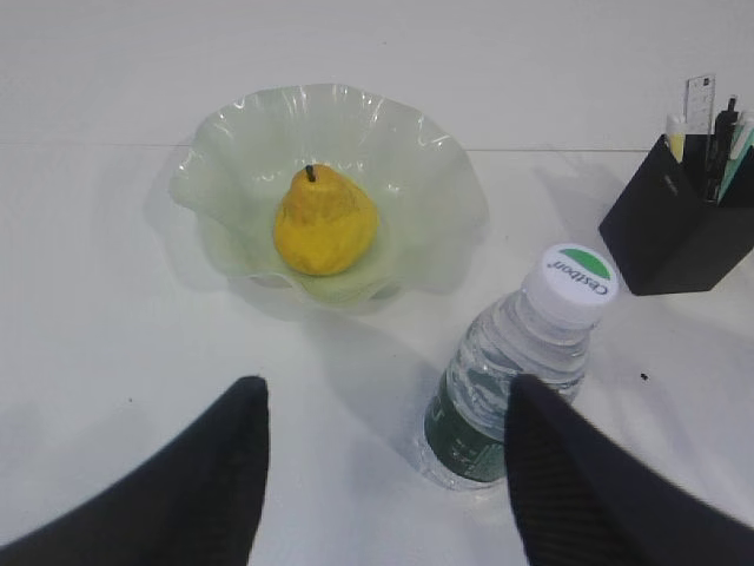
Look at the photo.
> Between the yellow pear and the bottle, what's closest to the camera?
bottle
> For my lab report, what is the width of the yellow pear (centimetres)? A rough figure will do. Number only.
7
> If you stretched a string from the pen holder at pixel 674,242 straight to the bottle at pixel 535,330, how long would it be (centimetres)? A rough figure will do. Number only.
23
